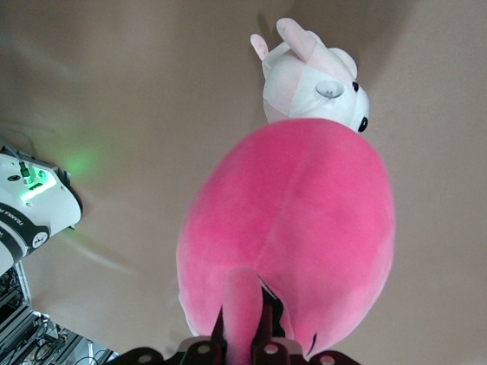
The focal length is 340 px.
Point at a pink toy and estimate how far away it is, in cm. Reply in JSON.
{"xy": [290, 216], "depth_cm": 19.9}
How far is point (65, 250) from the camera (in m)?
0.92
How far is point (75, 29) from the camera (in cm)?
51.7
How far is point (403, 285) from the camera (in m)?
0.64
